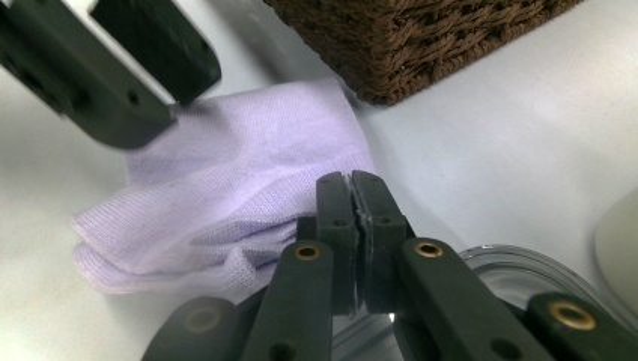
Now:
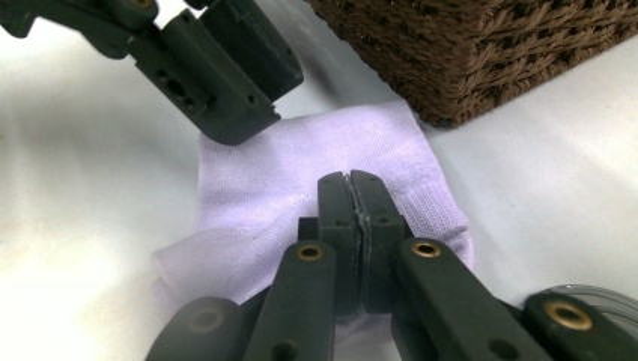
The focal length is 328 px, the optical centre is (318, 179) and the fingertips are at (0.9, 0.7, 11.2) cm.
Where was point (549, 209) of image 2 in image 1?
[478, 178]
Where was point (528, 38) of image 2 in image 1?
[451, 14]
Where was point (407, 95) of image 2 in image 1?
[345, 75]
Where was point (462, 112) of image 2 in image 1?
[395, 88]
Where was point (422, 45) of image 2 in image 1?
[350, 25]
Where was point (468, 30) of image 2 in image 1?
[381, 7]
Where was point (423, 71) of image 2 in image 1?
[355, 51]
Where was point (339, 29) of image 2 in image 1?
[283, 14]
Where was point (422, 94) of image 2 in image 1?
[356, 73]
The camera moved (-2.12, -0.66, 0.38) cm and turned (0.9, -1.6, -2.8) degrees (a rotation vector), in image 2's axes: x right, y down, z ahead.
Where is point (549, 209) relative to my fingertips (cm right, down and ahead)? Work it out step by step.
Match in image 1: (478, 178)
Lens distortion: small
Corrected for the turn = (478, 178) rotated by (-0.9, 1.6, 2.8) degrees = (489, 191)
Shift in x = 489 − 549 = -60 px
Pixels from centre = 489 − 318 = 171 px
Depth = (focal length × move right − pixels from centre × move ahead) / shift = (328 × (-2.12) − 171 × 0.38) / (-60) = (-695.36 − 64.98) / (-60) = -760.34 / (-60) = 12.7 cm
Right of the camera = (x − centre x) × depth / focal length = (549 − 318) × 12.7 / 328 = 8.9 cm
Down from the camera = (y − centre y) × depth / focal length = (209 − 179) × 12.7 / 328 = 1.2 cm
From the fingertips = (right, down, depth) − fingertips = (8.9, 1.2, 12.7) − (0.9, 0.7, 11.2) = (8.0, 0.5, 1.5) cm
Between the fingers? no
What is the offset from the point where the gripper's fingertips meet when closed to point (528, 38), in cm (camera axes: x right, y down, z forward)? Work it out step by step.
Match in image 1: (451, 14)
Lens distortion: small
Corrected for the turn = (451, 14) rotated by (-0.9, 1.6, 2.8) degrees = (469, 25)
Shift in x = 469 − 528 = -59 px
Pixels from centre = 469 − 318 = 151 px
Depth = (focal length × move right − pixels from centre × move ahead) / shift = (328 × (-2.12) − 151 × 0.38) / (-59) = (-695.36 − 57.38) / (-59) = -752.74 / (-59) = 12.8 cm
Right of the camera = (x − centre x) × depth / focal length = (528 − 318) × 12.8 / 328 = 8.2 cm
Down from the camera = (y − centre y) × depth / focal length = (38 − 179) × 12.8 / 328 = -5.5 cm
From the fingertips = (right, down, depth) − fingertips = (8.2, -5.5, 12.8) − (0.9, 0.7, 11.2) = (7.3, -6.2, 1.6) cm
Between the fingers? no
